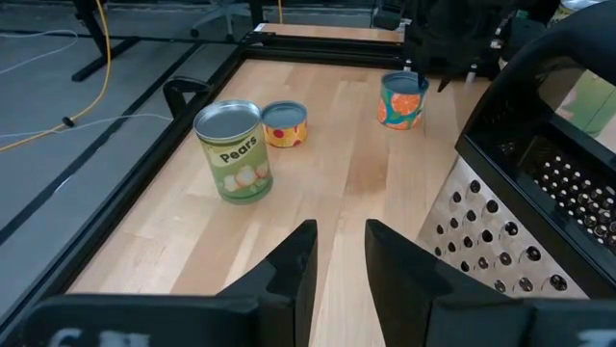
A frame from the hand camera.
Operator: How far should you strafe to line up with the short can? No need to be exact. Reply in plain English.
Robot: The side-to-side move that centers the gripper on the short can is 0.04 m left.
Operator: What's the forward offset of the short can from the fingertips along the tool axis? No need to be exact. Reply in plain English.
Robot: The remaining forward travel before the fingers are even with the short can is 0.31 m.
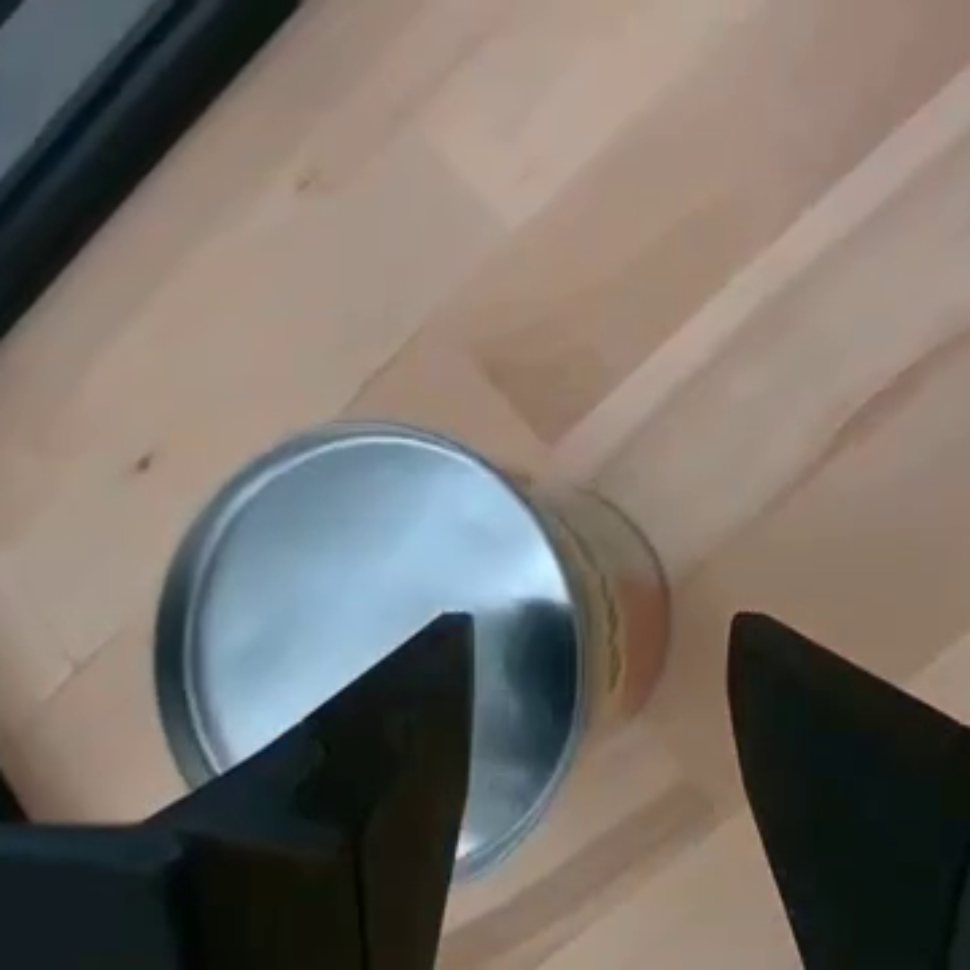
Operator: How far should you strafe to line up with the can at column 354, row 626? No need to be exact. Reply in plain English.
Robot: The side-to-side move that centers the gripper on the can at column 354, row 626 is 0.03 m left.
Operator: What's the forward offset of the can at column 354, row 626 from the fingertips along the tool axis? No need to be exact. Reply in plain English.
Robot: The remaining forward travel before the fingers are even with the can at column 354, row 626 is 0.02 m.
